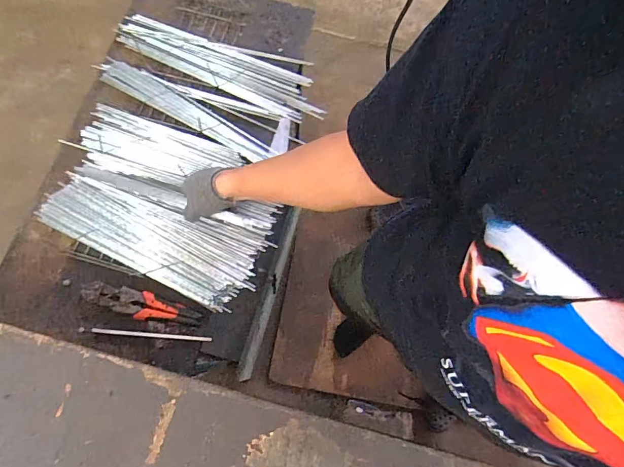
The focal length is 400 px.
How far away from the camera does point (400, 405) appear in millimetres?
1308

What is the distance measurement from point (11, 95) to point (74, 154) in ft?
3.804

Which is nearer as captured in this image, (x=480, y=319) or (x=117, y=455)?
(x=480, y=319)

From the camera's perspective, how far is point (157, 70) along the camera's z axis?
80.4 cm

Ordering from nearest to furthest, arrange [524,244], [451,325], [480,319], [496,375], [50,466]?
[524,244]
[480,319]
[496,375]
[451,325]
[50,466]

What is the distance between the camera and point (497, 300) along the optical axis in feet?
0.889

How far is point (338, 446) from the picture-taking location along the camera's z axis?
0.508 meters

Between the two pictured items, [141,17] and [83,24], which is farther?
[83,24]

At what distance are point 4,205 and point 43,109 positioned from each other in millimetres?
406

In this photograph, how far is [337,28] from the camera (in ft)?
5.586

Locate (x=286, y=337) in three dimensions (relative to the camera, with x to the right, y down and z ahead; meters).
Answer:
(-0.088, 0.355, 1.362)

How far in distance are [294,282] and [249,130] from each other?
71.4 cm

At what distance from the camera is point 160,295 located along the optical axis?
2.230 ft

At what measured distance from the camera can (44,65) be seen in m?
1.609

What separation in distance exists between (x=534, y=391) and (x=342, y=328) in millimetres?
1128

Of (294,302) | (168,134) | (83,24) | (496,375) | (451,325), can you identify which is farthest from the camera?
(83,24)

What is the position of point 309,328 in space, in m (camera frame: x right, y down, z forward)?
(-0.010, 0.332, 1.387)

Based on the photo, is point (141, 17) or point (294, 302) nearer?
point (141, 17)

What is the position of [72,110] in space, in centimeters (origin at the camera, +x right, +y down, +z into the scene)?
(-96.7, -49.9, 160.5)

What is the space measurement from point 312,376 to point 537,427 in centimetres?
109.4

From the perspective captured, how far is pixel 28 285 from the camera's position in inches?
26.95

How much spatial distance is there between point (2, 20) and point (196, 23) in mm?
1350

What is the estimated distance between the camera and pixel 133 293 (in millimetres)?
679
